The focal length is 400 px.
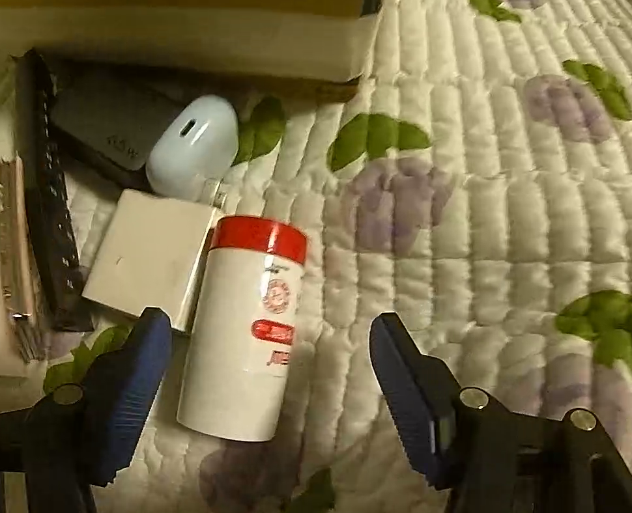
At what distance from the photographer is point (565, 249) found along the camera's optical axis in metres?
0.12

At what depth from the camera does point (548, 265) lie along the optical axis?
0.394 ft

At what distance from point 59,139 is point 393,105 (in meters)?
0.16

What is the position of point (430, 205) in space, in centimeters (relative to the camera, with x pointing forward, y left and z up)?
(14.7, -4.4, 1.9)

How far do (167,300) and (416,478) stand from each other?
10.6cm

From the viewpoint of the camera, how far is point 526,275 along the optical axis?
0.12 m

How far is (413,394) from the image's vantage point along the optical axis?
0.265ft

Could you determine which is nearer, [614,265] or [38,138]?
[614,265]

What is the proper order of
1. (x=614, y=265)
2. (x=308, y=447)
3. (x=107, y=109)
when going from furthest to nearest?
(x=107, y=109), (x=308, y=447), (x=614, y=265)

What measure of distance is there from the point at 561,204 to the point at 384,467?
107 mm

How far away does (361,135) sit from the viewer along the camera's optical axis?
0.17 meters

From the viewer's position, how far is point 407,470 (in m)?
0.11

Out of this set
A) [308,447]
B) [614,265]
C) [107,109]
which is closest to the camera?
[614,265]

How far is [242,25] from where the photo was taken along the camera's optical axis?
133mm

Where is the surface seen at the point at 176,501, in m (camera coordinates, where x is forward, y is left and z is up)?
(0.131, 0.051, -0.099)

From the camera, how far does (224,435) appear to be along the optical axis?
0.383 feet

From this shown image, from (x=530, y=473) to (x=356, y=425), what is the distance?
7.9cm

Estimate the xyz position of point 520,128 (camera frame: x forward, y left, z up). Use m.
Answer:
(0.153, -0.091, 0.053)

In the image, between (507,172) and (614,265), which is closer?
(614,265)

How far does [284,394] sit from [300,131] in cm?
12.0

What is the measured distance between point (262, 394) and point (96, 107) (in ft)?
0.47

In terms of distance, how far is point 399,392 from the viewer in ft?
0.29
